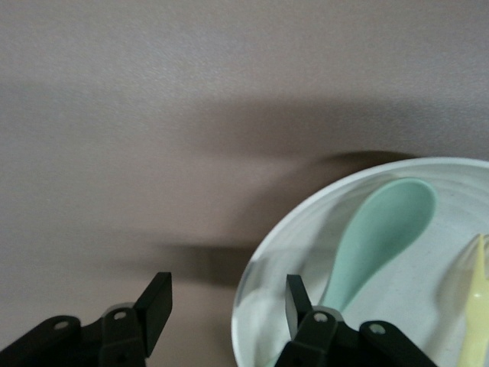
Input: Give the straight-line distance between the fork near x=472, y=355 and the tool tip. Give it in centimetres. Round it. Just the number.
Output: 15
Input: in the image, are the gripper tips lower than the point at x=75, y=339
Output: no
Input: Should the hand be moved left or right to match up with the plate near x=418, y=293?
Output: right
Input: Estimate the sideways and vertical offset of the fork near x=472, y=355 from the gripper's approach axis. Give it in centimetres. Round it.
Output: right: 15 / down: 4
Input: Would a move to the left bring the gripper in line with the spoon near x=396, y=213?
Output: no
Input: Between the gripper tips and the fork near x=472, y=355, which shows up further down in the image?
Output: the fork near x=472, y=355
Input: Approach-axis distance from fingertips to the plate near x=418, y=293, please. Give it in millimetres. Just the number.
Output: 12
